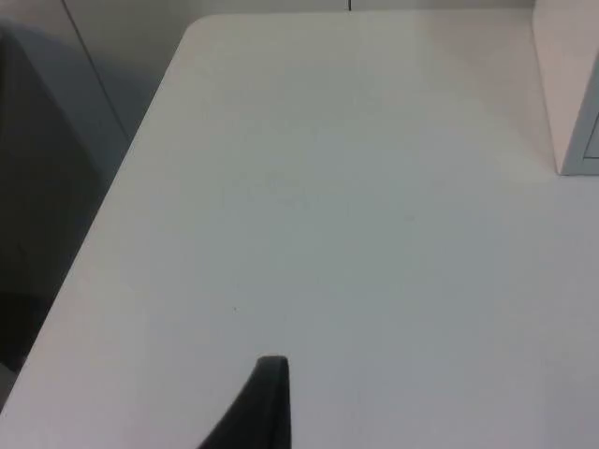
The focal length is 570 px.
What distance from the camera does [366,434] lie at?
39.2 cm

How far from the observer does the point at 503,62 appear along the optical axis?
2.103 feet

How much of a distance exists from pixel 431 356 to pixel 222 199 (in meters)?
0.247

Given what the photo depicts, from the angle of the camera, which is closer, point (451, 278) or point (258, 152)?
point (451, 278)

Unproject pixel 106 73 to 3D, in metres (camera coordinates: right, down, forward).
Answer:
(-0.292, -0.240, 0.859)

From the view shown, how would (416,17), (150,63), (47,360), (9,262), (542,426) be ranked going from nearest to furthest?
(542,426) → (47,360) → (416,17) → (150,63) → (9,262)

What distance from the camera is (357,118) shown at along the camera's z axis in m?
0.606

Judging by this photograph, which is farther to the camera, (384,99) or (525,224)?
(384,99)

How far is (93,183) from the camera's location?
1.037m

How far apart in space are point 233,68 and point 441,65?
0.793 ft

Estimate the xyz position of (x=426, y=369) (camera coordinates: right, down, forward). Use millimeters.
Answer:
(89, 97, 418)

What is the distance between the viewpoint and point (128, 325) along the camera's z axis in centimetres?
46.8

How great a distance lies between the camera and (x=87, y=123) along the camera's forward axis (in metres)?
0.940

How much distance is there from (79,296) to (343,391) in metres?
0.241

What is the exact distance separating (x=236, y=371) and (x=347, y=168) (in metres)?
0.230

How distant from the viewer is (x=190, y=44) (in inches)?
28.85

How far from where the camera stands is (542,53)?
0.608 m

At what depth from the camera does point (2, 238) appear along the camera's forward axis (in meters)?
0.921

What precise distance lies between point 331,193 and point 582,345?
0.245 meters

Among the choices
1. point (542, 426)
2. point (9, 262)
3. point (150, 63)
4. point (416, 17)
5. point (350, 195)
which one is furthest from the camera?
point (9, 262)

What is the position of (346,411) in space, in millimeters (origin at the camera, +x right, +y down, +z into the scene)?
(31, 123, 403)

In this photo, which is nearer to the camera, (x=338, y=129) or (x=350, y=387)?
(x=350, y=387)

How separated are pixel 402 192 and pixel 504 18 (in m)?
0.312
